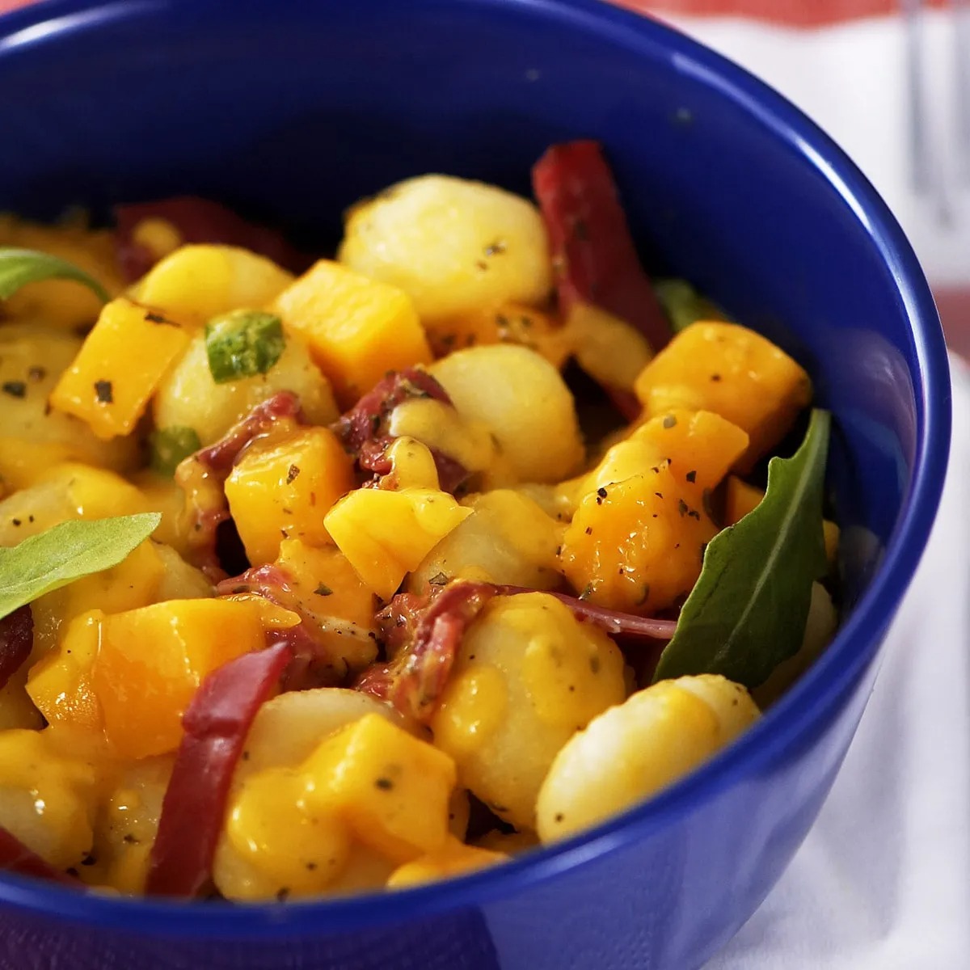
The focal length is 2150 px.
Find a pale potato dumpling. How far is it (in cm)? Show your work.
Position in the image: (523, 697)
Endpoints: (478, 796), (563, 606)
Span in the image = sqrt((563 - 478)^2 + (796 - 606)^2) = 208 px
True span: about 2.8 cm
Depth = focal length * true span / span in the image = 2150 * 2.8 / 208 = 28.9 cm
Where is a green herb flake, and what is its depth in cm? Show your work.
Position in the image: (758, 576)
Endpoints: (710, 671), (828, 413)
Span in the image = sqrt((828 - 710)^2 + (671 - 413)^2) = 284 px
True span: about 4.1 cm
Depth = focal length * true span / span in the image = 2150 * 4.1 / 284 = 31.0 cm
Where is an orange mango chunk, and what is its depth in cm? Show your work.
Position in the image: (165, 665)
Endpoints: (105, 726), (248, 600)
Span in the image = sqrt((248 - 105)^2 + (726 - 600)^2) = 191 px
True span: about 2.7 cm
Depth = focal length * true span / span in the image = 2150 * 2.7 / 191 = 30.4 cm
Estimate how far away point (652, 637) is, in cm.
30.7
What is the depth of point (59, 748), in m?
0.30
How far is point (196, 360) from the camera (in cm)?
34.5
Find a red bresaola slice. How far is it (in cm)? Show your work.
Position in the image: (208, 769)
Endpoints: (163, 893), (254, 653)
Span in the image = sqrt((254 - 163)^2 + (893 - 653)^2) = 257 px
True span: about 3.4 cm
Depth = focal length * true span / span in the image = 2150 * 3.4 / 257 = 28.4 cm
